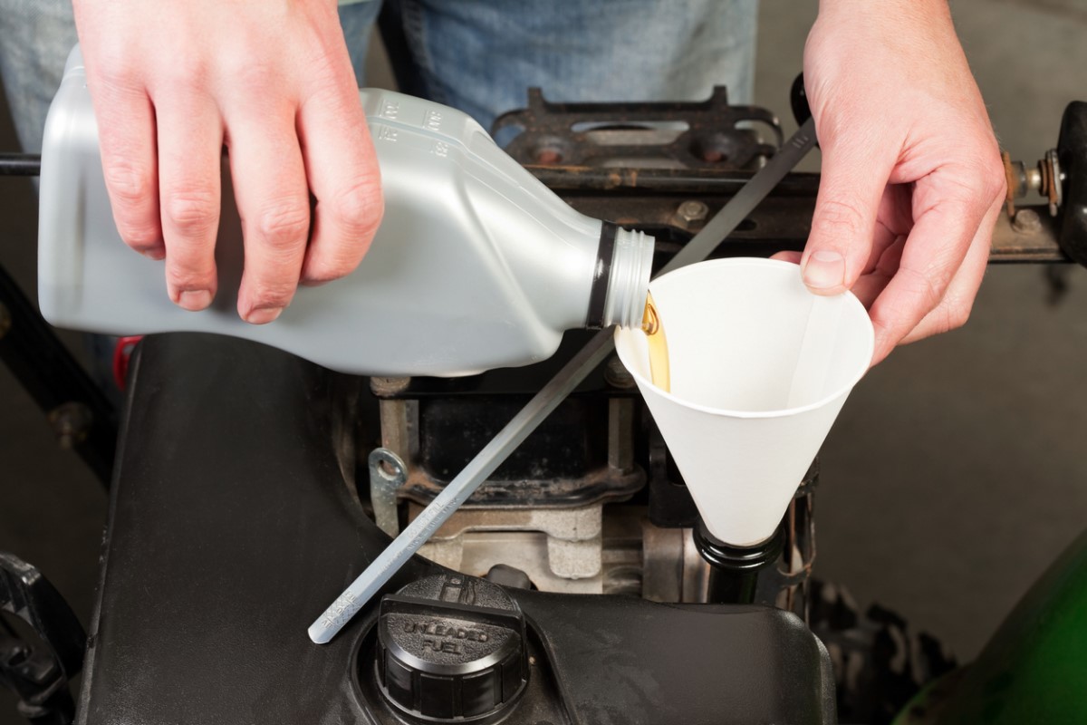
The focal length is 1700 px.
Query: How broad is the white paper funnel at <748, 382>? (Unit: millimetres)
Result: 85 mm
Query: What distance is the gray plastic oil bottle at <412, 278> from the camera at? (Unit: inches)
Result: 24.9 in
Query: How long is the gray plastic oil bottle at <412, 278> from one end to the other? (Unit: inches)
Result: 8.9 in
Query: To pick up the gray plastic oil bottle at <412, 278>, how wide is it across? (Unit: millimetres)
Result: 104 mm
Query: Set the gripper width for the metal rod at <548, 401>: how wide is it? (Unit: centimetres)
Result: 0.9 cm
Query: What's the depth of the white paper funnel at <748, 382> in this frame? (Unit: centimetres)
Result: 70.5 cm
